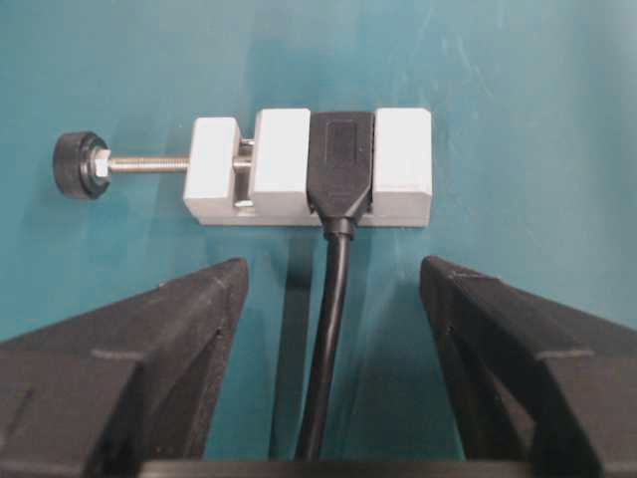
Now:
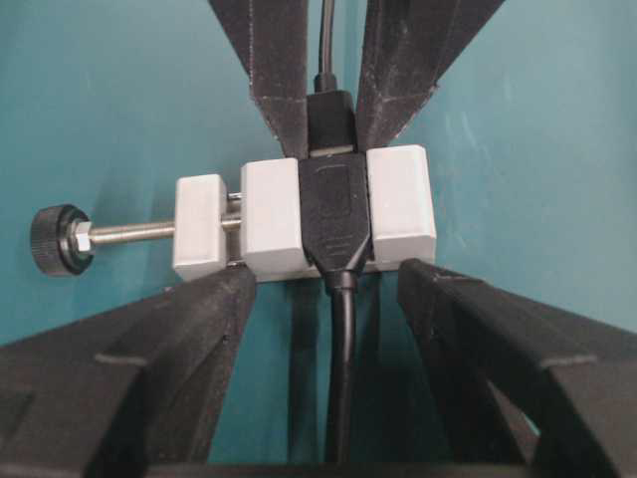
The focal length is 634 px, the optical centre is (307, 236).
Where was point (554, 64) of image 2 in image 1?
out of view
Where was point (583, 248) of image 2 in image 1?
[559, 151]
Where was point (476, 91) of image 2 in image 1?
[470, 15]
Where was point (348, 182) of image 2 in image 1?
moved
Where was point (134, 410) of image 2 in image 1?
on the gripper
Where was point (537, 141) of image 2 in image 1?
[523, 60]
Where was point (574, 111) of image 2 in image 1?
[558, 35]
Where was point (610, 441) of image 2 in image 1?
on the gripper
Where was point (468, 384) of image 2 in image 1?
on the gripper
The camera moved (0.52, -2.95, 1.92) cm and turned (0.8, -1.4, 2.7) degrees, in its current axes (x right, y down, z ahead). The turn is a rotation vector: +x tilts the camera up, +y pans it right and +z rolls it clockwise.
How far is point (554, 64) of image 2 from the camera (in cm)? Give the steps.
Same point in image 1: out of view, so can't triangulate
Depth by eye ~ 19.0 cm
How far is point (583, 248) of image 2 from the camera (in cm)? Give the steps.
Same point in image 1: (559, 151)
Lens distortion: small
With the camera's turn undone = (559, 151) rotated by (-0.8, 1.4, -2.7) degrees = (572, 147)
Disparity in y = 147 - 248 = -101 px
Pixels from centre = 147 - 236 = -89 px
Depth = (focal length * move down - pixels from centre * move ahead) / disparity = (634 * (-2.95) - (-89) * 1.92) / (-101) = (-1870.3 - (-170.88)) / (-101) = -1699.42 / (-101) = 16.8 cm
